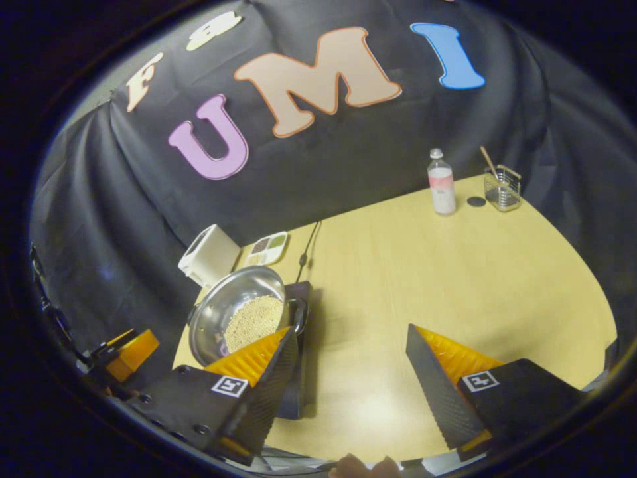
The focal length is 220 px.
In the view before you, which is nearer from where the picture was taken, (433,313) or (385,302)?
(433,313)

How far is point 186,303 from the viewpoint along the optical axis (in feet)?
2.709

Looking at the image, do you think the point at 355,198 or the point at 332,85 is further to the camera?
the point at 355,198

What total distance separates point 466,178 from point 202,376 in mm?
739

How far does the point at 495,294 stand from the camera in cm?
25.2

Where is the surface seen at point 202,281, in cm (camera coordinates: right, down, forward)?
(-38.9, 15.4, 62.1)

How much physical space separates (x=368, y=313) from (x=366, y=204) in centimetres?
40.4

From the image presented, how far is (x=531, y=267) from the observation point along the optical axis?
0.236 metres

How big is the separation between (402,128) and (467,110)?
0.686ft

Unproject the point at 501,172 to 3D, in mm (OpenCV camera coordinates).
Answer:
(441, -196, 358)

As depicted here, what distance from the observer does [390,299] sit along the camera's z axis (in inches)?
13.89

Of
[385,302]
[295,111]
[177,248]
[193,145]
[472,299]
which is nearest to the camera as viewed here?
[472,299]

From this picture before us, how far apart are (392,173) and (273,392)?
611mm

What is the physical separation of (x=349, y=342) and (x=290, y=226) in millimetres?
505

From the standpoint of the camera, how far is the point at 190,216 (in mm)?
725

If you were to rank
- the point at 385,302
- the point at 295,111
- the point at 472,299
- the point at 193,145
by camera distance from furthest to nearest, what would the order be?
the point at 193,145, the point at 295,111, the point at 385,302, the point at 472,299

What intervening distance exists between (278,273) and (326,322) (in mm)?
239

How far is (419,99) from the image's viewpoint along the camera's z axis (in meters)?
0.387

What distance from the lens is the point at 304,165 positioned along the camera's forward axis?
1.881 ft

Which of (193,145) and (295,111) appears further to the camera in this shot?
(193,145)

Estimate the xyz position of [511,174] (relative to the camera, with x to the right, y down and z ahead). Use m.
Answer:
(0.442, -0.181, 0.322)

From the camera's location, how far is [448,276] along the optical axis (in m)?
0.329

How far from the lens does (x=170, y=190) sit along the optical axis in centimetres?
63.3
